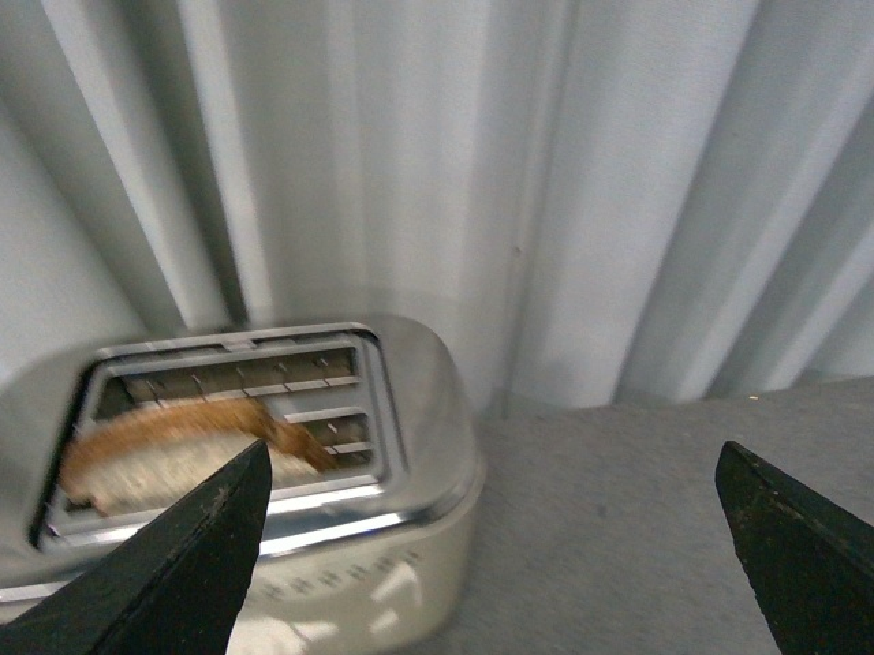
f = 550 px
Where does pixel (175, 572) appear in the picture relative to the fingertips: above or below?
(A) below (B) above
(A) below

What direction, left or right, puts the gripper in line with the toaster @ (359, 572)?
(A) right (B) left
(B) left

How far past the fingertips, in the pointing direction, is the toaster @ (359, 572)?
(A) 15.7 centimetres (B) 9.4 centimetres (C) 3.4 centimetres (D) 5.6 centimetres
(B) 9.4 centimetres

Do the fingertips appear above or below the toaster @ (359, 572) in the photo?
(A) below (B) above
(B) above

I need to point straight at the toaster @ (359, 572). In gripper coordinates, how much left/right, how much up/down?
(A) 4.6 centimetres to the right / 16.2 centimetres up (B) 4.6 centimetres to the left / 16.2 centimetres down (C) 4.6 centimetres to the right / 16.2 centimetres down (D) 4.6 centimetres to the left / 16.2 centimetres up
(B) 4.6 centimetres to the left / 16.2 centimetres down

